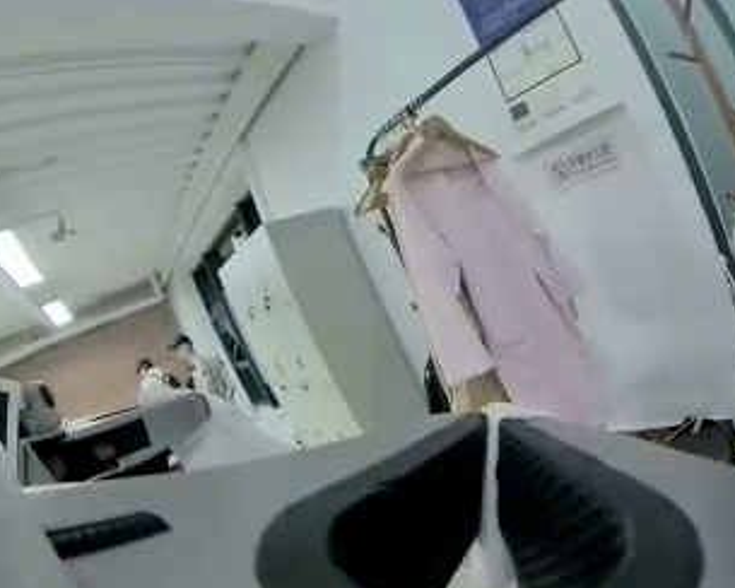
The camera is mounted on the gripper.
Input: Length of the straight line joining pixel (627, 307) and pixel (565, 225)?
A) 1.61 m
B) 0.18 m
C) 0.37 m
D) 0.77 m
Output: C) 0.37 m
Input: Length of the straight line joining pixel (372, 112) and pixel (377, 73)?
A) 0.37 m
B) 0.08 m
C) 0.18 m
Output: C) 0.18 m
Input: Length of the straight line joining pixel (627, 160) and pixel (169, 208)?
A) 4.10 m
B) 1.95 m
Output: A) 4.10 m
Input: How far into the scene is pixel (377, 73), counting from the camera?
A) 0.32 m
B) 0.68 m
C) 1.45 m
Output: C) 1.45 m
